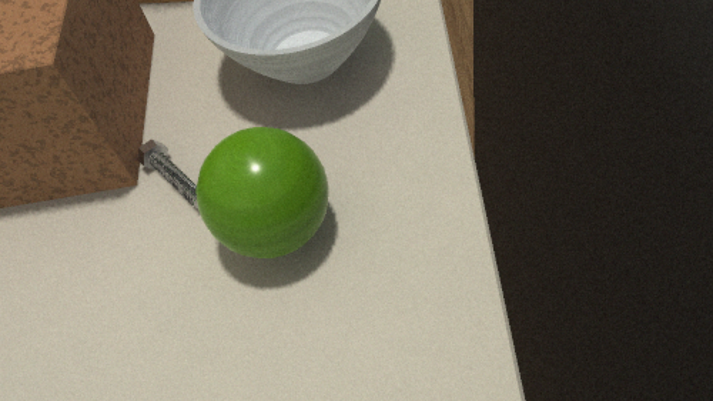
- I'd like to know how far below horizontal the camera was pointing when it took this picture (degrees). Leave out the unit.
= 53
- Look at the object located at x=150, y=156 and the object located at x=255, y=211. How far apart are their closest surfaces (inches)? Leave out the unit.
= 0.7
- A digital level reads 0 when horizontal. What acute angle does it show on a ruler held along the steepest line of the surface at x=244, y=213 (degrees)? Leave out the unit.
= 52
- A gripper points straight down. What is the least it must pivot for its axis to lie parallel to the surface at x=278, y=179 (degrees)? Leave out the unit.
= 53
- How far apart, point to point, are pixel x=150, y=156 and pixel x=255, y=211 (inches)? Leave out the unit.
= 4.8
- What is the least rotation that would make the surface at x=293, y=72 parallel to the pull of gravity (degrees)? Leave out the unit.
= 31
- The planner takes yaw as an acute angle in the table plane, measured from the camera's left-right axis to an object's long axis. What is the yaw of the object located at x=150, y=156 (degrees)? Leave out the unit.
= 48
